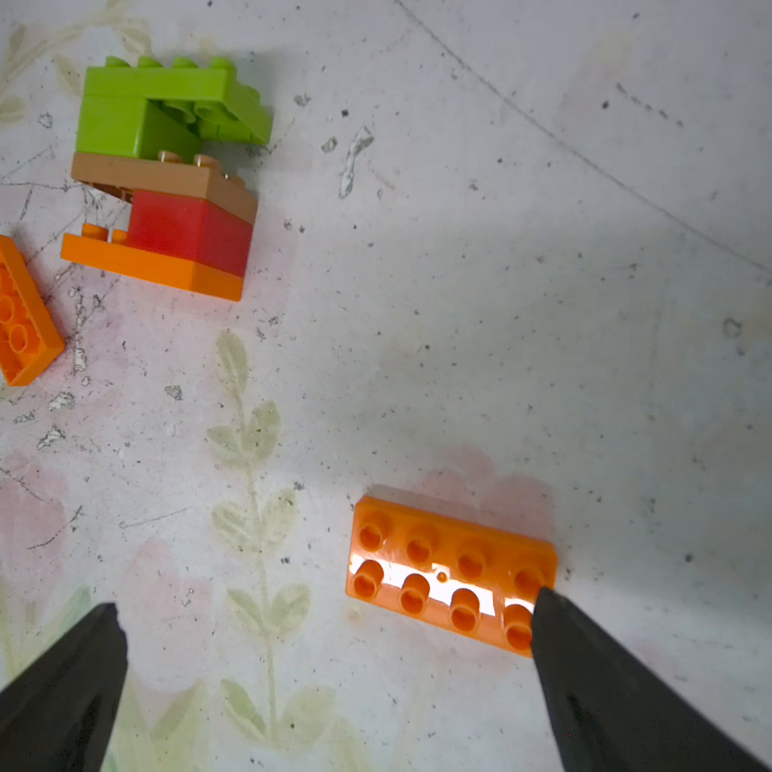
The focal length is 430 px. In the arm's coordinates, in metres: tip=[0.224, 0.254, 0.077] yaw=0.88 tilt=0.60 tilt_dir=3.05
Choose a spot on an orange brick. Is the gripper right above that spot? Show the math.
Orange brick: pixel (457, 574)
Spot straight below the gripper: (384, 546)
Error right in the image ≈ 0.024 m
Error up in the image ≈ -0.006 m
Image right, in the arm's axes = (cos(yaw), sin(yaw)) = (cos(0.88), sin(0.88)) = (0.637, 0.771)
Image up, in the arm's axes = (-sin(yaw), cos(yaw)) = (-0.771, 0.637)
Move = error right × image right + error up × image up = 0.024 × (0.637, 0.771) + (-0.006) × (-0.771, 0.637) = (0.020, 0.015) m
Goal = tip + move = (0.224, 0.254) + (0.020, 0.015) = (0.244, 0.269) m
Length of the move = √(0.020² + 0.015²) = 0.025 m
Lined up (within 0.02 m)? 0.025 ≥ 0.02, so no
